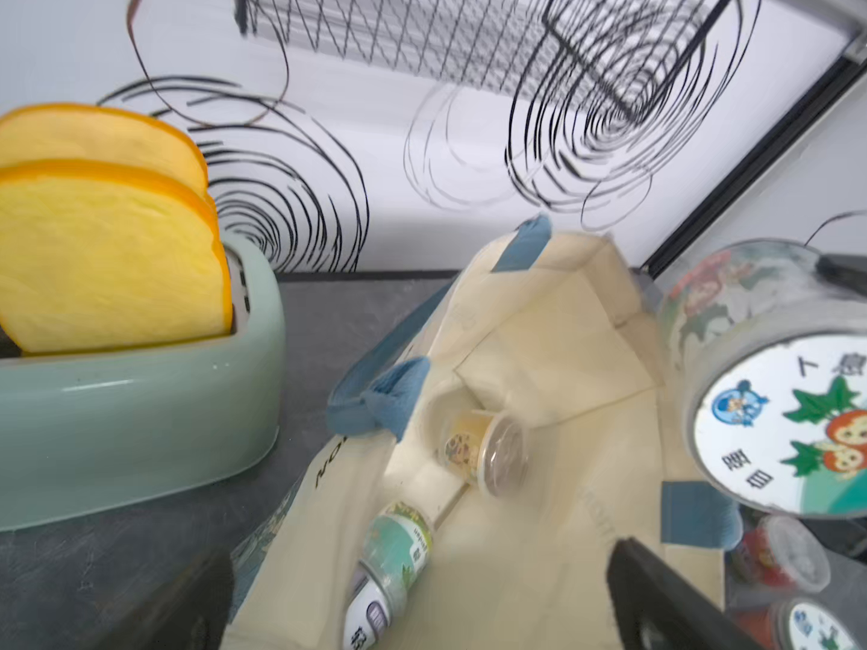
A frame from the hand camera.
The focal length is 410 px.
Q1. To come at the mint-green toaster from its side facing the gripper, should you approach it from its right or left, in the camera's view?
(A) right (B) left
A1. (A) right

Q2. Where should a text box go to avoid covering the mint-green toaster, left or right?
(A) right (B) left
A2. (A) right

